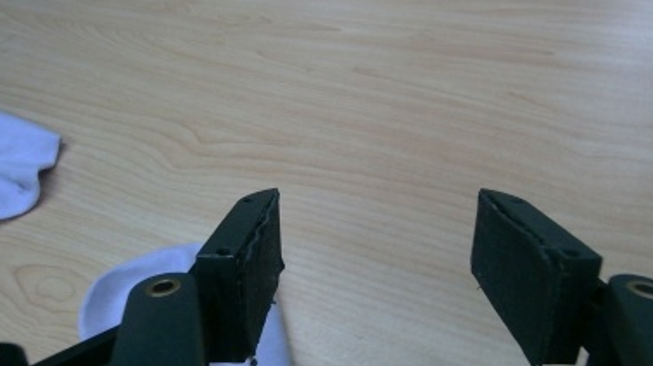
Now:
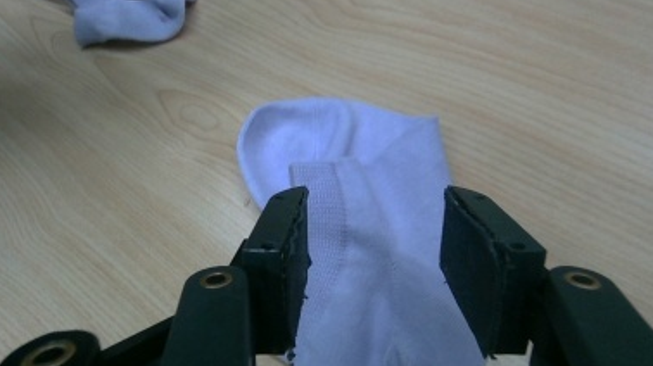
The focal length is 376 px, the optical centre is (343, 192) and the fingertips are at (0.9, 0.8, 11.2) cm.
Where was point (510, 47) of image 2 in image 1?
[335, 158]
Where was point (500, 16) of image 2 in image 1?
[326, 129]
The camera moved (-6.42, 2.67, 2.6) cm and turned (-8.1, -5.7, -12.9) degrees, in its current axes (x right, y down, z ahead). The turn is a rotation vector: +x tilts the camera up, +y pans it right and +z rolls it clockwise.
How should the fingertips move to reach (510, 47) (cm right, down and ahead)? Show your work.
Same point in image 1: (335, 158)
Lens distortion: small
Corrected for the turn = (335, 158) rotated by (8.1, 5.7, 12.9) degrees = (387, 107)
Shift in x = 387 - 510 = -123 px
Pixels from centre = 387 - 343 = 44 px
Depth = (focal length * move right - pixels from centre * move ahead) / shift = (376 * (-6.42) - 44 * 2.6) / (-123) = (-2413.92 - 114.4) / (-123) = -2528.32 / (-123) = 20.6 cm
Right of the camera = (x - centre x) * depth / focal length = (510 - 343) * 20.6 / 376 = 9.1 cm
Down from the camera = (y - centre y) * depth / focal length = (47 - 192) * 20.6 / 376 = -7.9 cm
Offset = (right, down, depth) - fingertips = (9.1, -7.9, 20.6) - (0.9, 0.8, 11.2) = (8.2, -8.7, 9.4) cm
Would the fingertips close on that exact spot? no
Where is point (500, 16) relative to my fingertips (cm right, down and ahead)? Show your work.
Same point in image 1: (326, 129)
Lens distortion: small
Corrected for the turn = (326, 129) rotated by (8.1, 5.7, 12.9) degrees = (384, 75)
Shift in x = 384 - 500 = -116 px
Pixels from centre = 384 - 343 = 41 px
Depth = (focal length * move right - pixels from centre * move ahead) / shift = (376 * (-6.42) - 41 * 2.6) / (-116) = (-2413.92 - 106.6) / (-116) = -2520.52 / (-116) = 21.7 cm
Right of the camera = (x - centre x) * depth / focal length = (500 - 343) * 21.7 / 376 = 9.1 cm
Down from the camera = (y - centre y) * depth / focal length = (16 - 192) * 21.7 / 376 = -10.2 cm
Offset = (right, down, depth) - fingertips = (9.1, -10.2, 21.7) - (0.9, 0.8, 11.2) = (8.2, -11.0, 10.5) cm
Would the fingertips close on that exact spot? no
